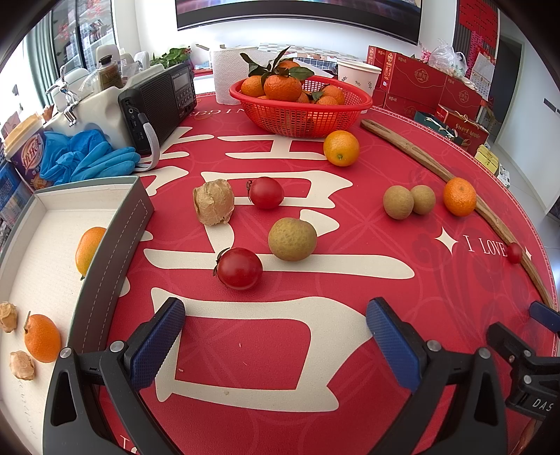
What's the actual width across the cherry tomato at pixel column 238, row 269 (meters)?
I'd say 0.024 m.
